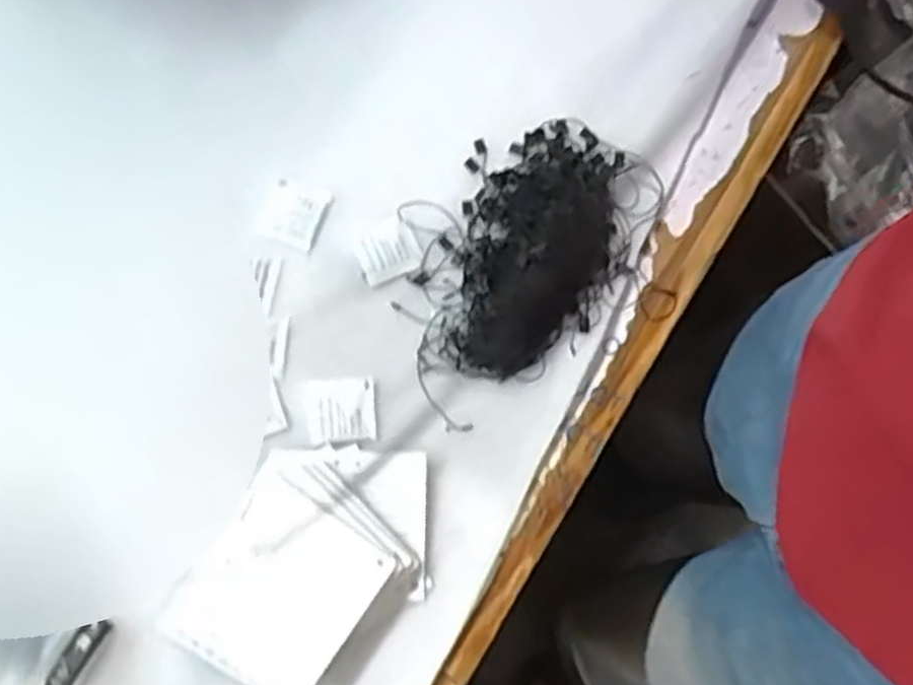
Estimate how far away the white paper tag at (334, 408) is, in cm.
51.7
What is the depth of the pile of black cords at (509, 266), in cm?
52.2
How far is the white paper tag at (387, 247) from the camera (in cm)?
53.3
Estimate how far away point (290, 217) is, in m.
0.54
